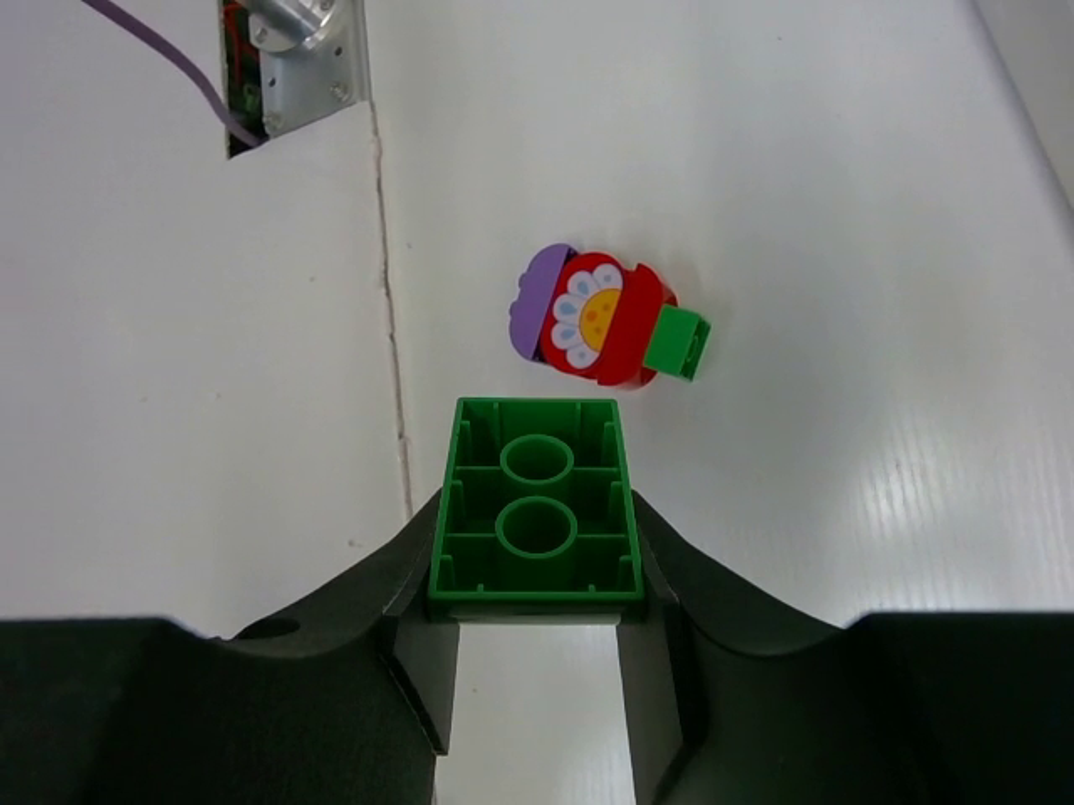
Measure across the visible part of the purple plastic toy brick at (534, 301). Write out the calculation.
Actual size ≈ 5.8 cm
Edge pixels: (517, 350), (555, 244)
Apparent size = √((555 - 517)² + (350 - 244)²) = 113 px
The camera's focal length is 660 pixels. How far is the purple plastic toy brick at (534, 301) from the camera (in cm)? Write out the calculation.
Distance = focal length × actual size / apparent size = 660 × 5.8 / 113 = 33.9 cm
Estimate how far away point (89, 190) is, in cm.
55.5
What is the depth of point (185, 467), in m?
0.487
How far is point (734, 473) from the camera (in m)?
0.329
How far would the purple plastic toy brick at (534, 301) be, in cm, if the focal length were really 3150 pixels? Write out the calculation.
Distance = focal length × actual size / apparent size = 3150 × 5.8 / 113 = 161.7 cm
